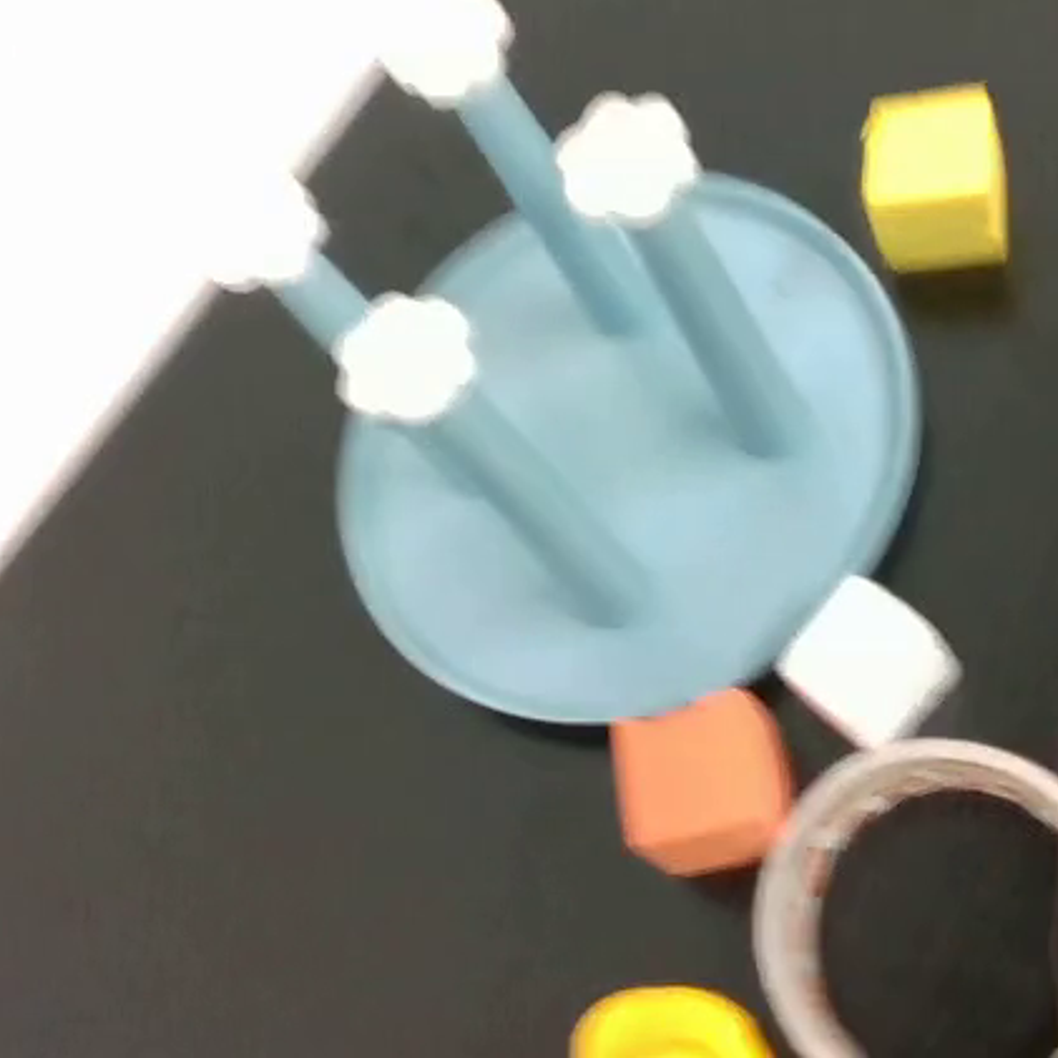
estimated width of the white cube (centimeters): 3.9
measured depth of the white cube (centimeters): 39.6
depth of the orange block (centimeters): 39.0
